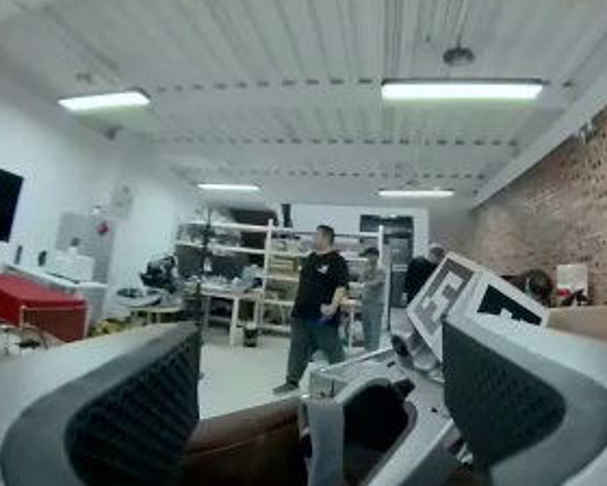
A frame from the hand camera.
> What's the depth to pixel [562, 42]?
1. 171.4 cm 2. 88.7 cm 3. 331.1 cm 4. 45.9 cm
1
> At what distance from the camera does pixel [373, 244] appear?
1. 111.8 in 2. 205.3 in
2
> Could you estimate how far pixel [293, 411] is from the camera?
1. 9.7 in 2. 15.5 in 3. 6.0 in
2
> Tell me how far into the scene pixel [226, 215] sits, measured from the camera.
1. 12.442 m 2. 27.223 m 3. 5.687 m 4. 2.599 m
3
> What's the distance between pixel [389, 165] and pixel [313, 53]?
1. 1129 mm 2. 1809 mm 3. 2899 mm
3
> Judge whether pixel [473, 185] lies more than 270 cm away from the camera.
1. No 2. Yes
2
